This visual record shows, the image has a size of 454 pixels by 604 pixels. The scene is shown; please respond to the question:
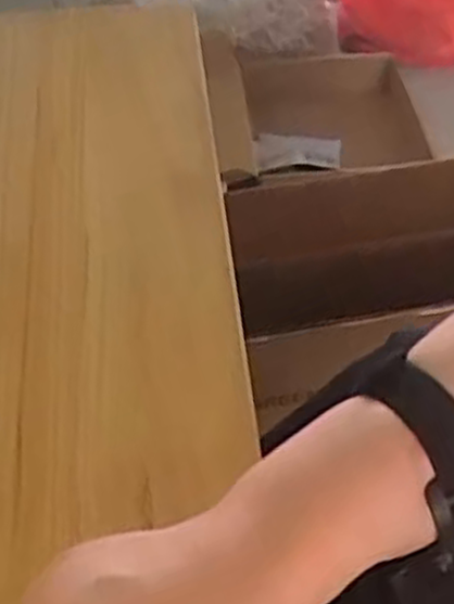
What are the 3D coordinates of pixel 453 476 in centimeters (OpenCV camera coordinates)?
(8.3, 6.4, 32.7)

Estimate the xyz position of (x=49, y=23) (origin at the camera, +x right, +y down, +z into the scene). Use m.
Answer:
(-0.148, -0.232, 0.706)

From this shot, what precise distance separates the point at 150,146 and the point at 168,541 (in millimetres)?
377

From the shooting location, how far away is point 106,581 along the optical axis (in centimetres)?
30.4

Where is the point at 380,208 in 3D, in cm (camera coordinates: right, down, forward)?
(14.0, -8.5, 79.1)

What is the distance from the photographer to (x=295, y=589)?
0.31 m

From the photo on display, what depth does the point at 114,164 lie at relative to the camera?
62.0cm

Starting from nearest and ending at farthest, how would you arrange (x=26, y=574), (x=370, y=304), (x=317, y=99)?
(x=26, y=574)
(x=370, y=304)
(x=317, y=99)

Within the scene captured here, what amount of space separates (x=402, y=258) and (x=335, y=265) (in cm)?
6.5

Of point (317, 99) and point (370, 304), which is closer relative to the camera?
point (370, 304)

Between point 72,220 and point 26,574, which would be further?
point 72,220

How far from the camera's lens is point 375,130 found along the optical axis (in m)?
1.41

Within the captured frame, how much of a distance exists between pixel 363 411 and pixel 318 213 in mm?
455

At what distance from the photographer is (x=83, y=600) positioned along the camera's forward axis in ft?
0.99

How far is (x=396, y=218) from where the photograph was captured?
0.80m

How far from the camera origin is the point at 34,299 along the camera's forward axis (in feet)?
1.73

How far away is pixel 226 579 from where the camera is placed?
0.31 metres

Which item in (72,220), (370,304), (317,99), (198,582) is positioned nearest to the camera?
(198,582)

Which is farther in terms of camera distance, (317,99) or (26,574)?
(317,99)

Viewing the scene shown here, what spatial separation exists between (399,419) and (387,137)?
3.791 feet

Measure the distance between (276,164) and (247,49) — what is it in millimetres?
246

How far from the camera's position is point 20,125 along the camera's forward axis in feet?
2.10

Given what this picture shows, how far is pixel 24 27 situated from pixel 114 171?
7.08 inches
